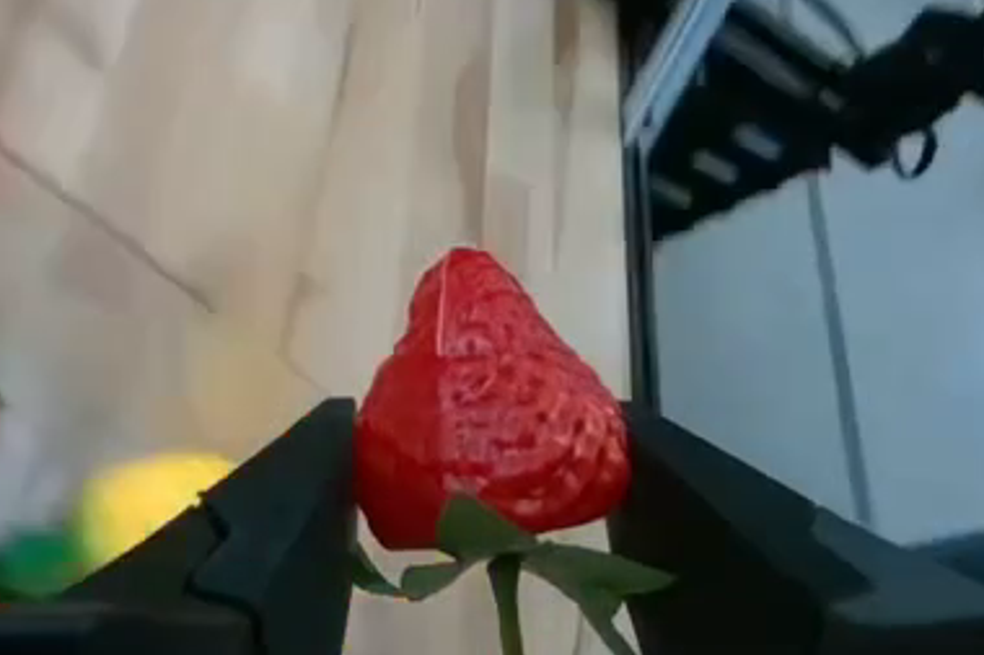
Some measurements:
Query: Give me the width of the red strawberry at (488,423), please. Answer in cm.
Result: Best guess: 2.7 cm.
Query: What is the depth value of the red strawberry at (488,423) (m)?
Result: It's roughly 0.089 m from the lens.
